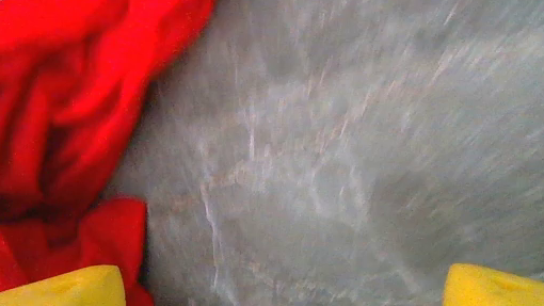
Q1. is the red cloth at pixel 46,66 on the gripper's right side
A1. Nope

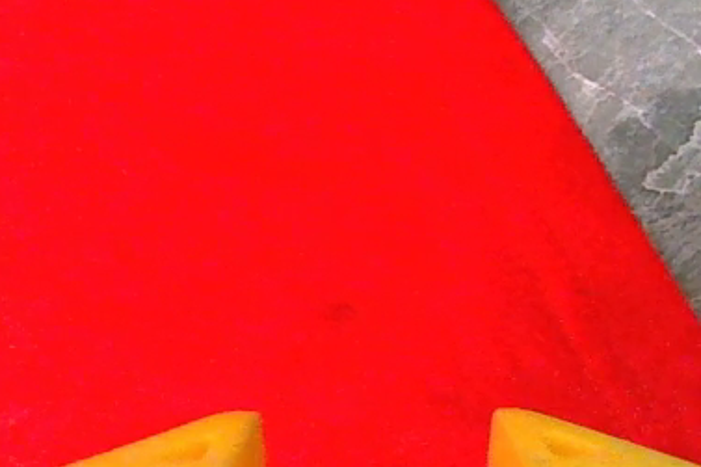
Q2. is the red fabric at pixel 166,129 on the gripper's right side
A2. Nope

